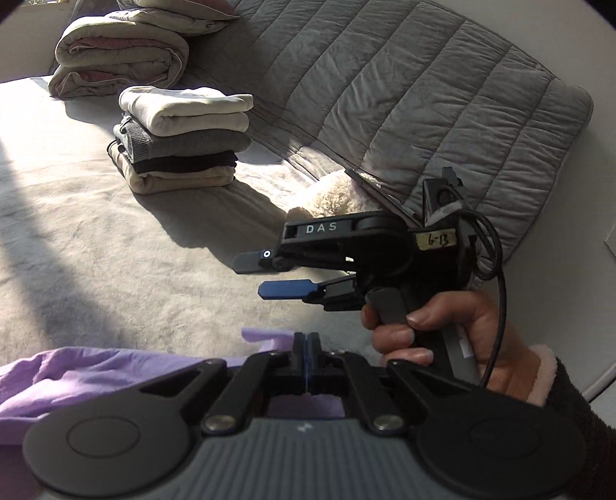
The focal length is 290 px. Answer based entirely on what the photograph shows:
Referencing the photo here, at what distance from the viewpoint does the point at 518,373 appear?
0.509ft

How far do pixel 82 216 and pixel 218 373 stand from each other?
0.332m

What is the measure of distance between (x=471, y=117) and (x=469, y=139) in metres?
0.058

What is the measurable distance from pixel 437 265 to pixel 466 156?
0.470 metres

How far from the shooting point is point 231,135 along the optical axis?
0.409 metres

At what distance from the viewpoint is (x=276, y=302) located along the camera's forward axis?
12.80 inches

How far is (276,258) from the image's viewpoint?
21.7cm

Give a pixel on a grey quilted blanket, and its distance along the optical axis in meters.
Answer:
[385,96], 0.570 meters

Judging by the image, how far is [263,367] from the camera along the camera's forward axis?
9.4 cm

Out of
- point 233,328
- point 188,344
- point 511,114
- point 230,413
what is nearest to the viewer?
point 230,413

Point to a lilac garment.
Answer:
[77, 381]

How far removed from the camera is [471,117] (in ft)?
1.603

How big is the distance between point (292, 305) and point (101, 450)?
0.293m

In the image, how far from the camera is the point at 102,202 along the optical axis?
31.1 cm

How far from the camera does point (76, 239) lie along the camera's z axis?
0.253 m

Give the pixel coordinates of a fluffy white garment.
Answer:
(339, 196)

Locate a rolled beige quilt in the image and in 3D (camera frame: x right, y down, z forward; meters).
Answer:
(116, 58), at (-0.603, -0.684, 0.578)

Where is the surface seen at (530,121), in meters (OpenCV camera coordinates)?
(0.505, -0.335, 0.425)

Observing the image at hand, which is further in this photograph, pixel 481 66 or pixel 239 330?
pixel 481 66

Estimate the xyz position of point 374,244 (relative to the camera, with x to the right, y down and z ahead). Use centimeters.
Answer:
(4.5, -1.7, 18.0)

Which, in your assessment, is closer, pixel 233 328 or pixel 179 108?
pixel 233 328
